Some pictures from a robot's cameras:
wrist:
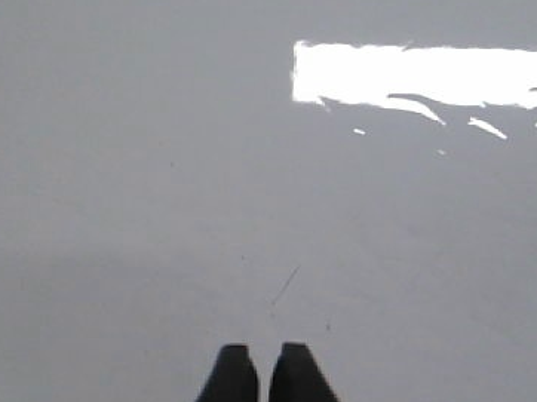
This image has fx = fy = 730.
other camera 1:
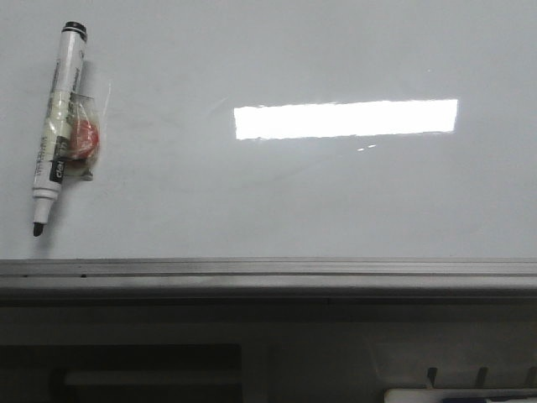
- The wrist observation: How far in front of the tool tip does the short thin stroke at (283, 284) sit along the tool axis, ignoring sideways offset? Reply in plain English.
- Approximately 0.126m.
